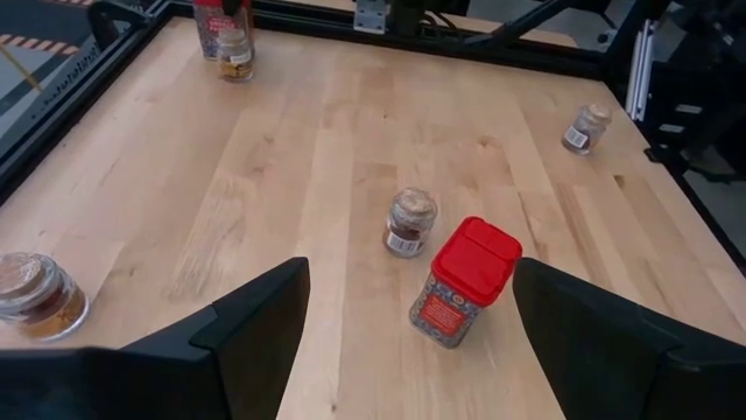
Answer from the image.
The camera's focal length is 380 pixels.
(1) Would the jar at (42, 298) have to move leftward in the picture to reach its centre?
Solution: no
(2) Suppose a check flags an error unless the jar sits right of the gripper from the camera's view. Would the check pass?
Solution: no
